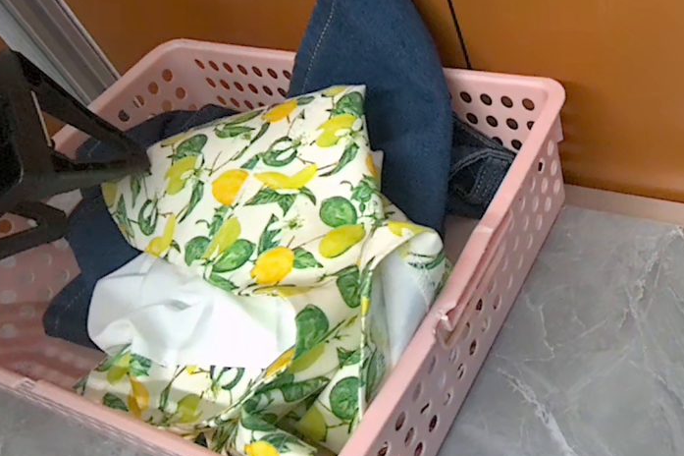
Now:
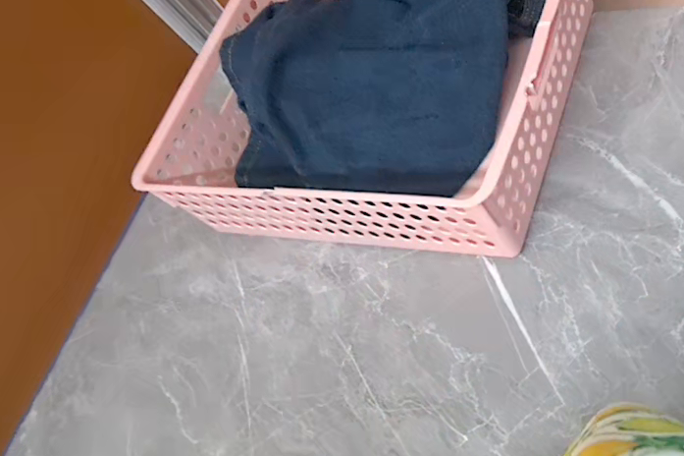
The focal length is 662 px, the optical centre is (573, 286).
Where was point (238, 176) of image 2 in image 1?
[49, 315]
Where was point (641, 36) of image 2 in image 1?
[618, 253]
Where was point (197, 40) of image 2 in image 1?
hidden
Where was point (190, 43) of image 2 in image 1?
hidden
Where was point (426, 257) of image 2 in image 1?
out of view
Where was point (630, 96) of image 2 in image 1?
[591, 334]
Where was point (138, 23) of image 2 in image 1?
hidden
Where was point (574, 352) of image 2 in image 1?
out of view
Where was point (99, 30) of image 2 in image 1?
out of view
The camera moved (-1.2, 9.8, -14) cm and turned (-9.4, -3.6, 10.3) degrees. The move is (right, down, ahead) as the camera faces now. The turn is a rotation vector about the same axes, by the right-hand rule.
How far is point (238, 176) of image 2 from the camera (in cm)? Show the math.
Match in image 1: (49, 315)
Lens distortion: small, but non-square pixels can throw off triangulation
Estimated depth: about 59.8 cm
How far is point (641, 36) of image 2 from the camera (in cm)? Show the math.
Match in image 1: (618, 253)
Lens distortion: small, but non-square pixels can throw off triangulation
Estimated depth: about 54.0 cm
